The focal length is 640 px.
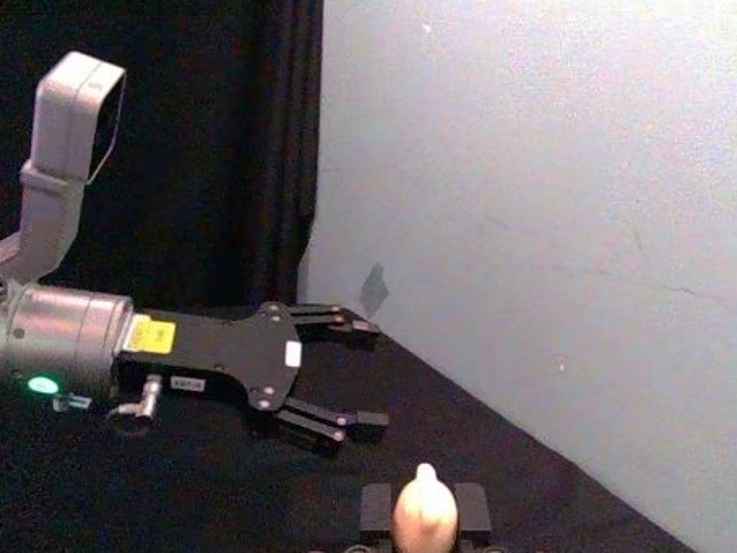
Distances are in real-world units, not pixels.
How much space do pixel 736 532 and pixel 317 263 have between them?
27.21 inches

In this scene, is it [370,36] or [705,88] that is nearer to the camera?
[705,88]

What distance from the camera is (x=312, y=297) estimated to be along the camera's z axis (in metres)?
1.020

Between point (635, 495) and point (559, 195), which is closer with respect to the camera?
point (635, 495)

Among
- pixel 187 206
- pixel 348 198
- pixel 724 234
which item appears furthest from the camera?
pixel 187 206

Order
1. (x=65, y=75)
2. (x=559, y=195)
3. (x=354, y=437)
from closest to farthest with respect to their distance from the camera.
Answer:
(x=65, y=75), (x=354, y=437), (x=559, y=195)

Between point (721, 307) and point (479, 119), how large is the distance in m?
0.312

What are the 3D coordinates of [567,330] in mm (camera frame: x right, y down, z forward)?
(176, 47, 556)

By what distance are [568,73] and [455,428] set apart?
0.330 metres

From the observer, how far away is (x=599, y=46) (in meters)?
0.516

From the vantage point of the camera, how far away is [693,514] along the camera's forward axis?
1.481 ft

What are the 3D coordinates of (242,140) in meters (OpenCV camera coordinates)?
(-0.189, -0.205, 0.981)

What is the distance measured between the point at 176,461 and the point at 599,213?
1.277ft

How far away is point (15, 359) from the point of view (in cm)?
32.7

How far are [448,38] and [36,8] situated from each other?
52.5cm

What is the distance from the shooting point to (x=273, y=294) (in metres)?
1.021

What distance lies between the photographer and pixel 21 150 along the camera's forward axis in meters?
0.859

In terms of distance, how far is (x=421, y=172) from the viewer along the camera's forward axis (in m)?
0.742

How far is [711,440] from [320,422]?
29.1 centimetres

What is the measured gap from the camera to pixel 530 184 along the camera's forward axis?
0.591 meters

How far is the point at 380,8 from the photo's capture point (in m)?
0.807

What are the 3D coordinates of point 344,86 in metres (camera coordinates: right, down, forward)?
(-0.032, -0.262, 0.896)

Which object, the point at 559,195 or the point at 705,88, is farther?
the point at 559,195
